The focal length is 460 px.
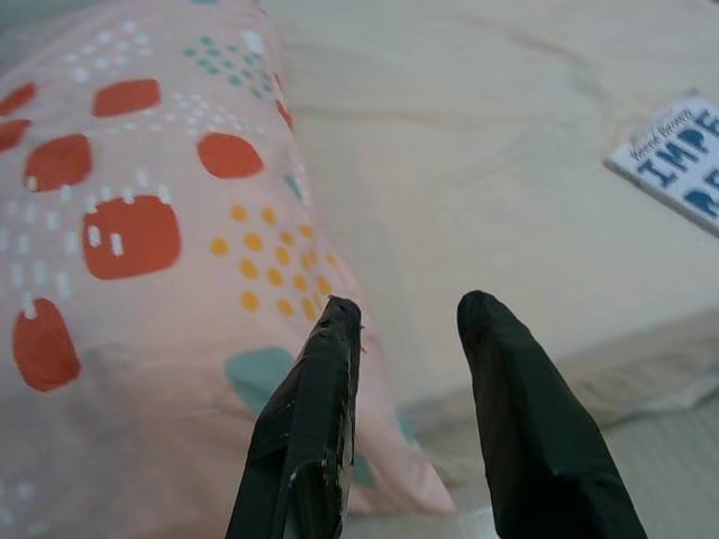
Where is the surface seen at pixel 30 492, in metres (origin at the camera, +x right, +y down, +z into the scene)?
(-0.225, 0.147, 0.304)

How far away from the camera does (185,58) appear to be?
433mm

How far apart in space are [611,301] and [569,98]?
324 mm

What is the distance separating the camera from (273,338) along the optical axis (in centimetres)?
30.0

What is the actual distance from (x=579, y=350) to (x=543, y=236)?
5.14 inches

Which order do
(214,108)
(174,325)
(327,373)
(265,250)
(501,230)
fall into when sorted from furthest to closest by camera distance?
(501,230) → (214,108) → (265,250) → (174,325) → (327,373)

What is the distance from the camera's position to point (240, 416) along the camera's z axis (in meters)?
0.301

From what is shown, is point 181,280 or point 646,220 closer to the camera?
point 181,280

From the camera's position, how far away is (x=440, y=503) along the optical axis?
0.335 metres

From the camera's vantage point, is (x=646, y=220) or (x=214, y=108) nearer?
(x=214, y=108)

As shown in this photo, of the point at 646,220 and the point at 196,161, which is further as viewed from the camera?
the point at 646,220

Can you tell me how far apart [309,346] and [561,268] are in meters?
0.439

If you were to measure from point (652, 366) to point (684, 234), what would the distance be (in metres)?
0.149

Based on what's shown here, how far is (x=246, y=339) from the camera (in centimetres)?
29.5

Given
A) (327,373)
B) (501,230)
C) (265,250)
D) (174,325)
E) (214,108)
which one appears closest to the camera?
(327,373)

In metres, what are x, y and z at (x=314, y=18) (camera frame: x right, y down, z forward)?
(-0.090, -0.442, 0.779)

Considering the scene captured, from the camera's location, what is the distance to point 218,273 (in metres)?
0.305

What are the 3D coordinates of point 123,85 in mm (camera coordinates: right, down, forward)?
(-214, -165, 395)

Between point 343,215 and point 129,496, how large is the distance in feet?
1.062

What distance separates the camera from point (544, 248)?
1.582ft

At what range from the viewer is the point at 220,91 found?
41.5 cm

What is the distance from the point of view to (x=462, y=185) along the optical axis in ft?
1.746

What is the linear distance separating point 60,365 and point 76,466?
2.97 inches
